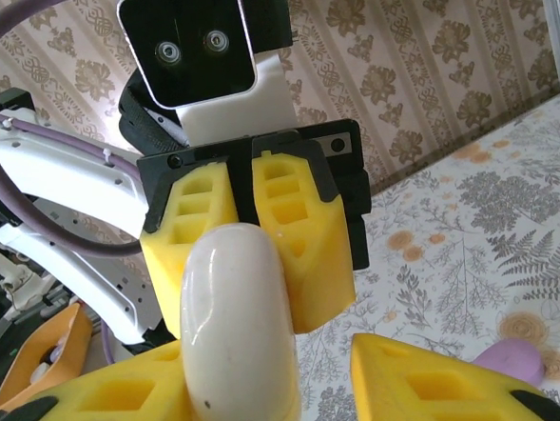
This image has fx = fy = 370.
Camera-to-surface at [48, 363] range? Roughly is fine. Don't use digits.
eighty-four centimetres
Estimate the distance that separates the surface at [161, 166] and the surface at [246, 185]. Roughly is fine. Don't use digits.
four centimetres
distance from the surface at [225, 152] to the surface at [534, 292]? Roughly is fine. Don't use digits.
thirty-nine centimetres
